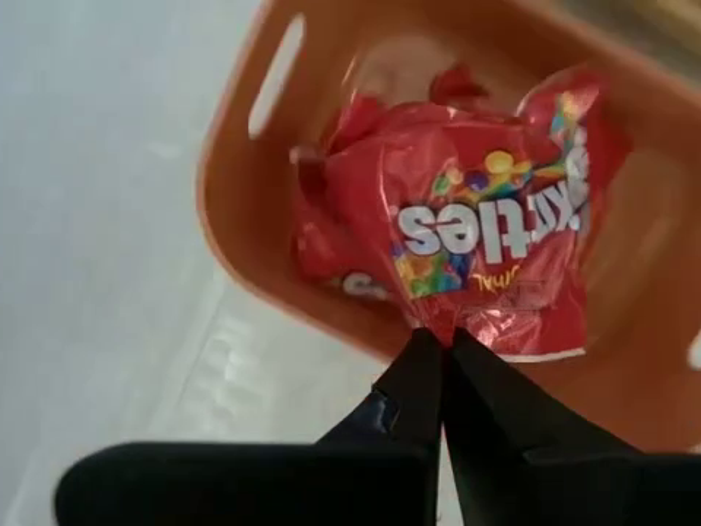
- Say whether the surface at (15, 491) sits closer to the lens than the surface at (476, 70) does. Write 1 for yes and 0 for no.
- 0
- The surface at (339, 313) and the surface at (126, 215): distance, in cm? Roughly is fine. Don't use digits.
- Eleven centimetres
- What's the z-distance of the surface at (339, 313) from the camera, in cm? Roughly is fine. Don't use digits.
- Thirteen centimetres
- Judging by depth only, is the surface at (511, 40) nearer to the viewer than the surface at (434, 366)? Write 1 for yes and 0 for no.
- 0
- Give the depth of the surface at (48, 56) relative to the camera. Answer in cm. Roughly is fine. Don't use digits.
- Eighteen centimetres
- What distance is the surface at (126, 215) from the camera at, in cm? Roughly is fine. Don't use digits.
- Nineteen centimetres
